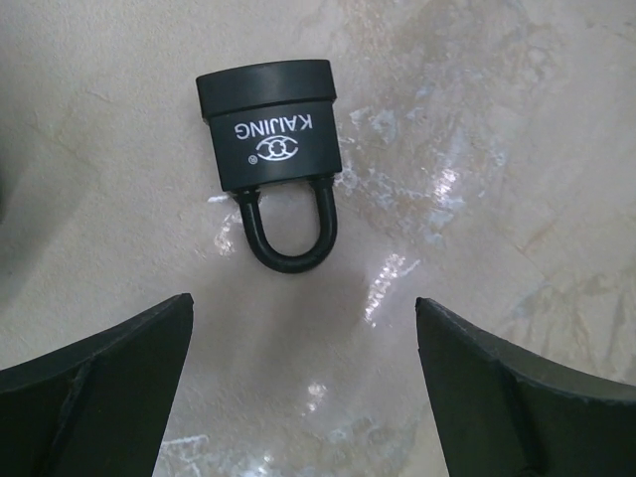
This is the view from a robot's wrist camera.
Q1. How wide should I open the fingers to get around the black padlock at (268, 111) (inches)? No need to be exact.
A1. 2 inches

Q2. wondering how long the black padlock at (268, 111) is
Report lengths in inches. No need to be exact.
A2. Roughly 3 inches.

